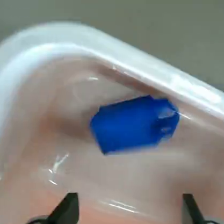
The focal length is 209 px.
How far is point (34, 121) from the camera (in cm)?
23.0
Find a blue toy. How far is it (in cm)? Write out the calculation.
Location: (135, 124)
Endpoints: (93, 135), (179, 113)
Size in pixels = √((179 − 93)² + (135 − 113)²) = 89 px
Real size ≈ 11.1 cm
Depth = focal length × real size / size in pixels = 209 × 11.1 / 89 = 26.1 cm
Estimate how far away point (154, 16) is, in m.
0.254
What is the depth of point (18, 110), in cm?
16.1
